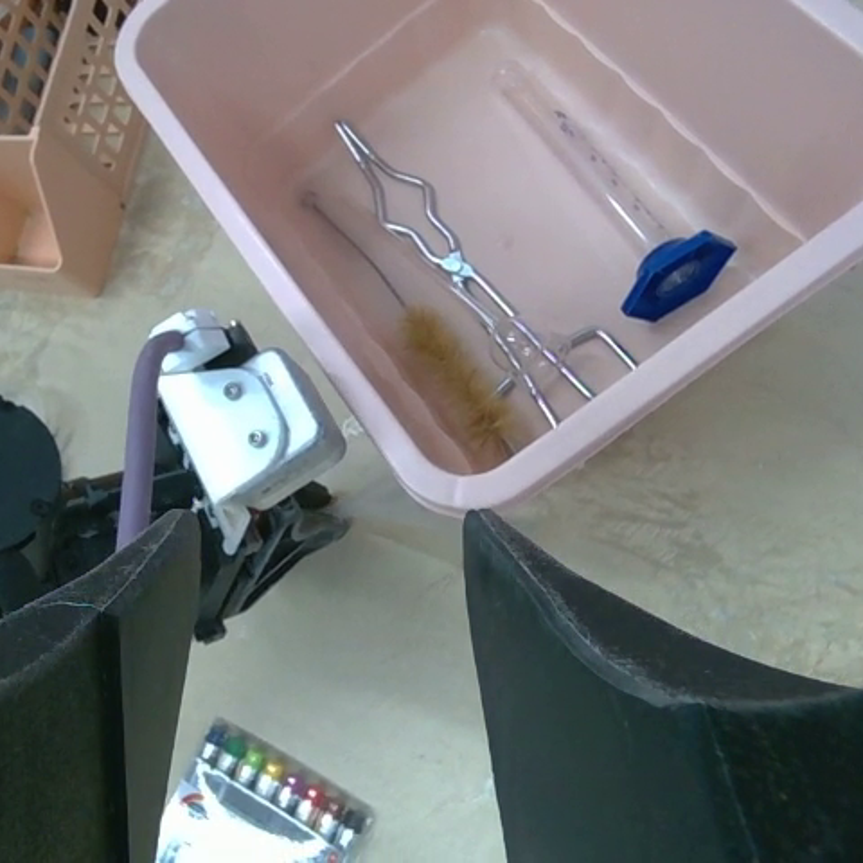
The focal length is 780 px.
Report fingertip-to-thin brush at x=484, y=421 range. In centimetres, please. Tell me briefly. roughly 27.0 centimeters
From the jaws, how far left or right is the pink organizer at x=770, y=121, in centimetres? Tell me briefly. For the pink organizer at x=770, y=121: 17.3 centimeters to the right.
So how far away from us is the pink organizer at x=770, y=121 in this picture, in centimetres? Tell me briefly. 30.6 centimeters.
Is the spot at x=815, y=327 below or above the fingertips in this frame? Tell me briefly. In the frame, the spot at x=815, y=327 is above the fingertips.
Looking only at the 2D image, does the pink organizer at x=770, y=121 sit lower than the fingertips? No.
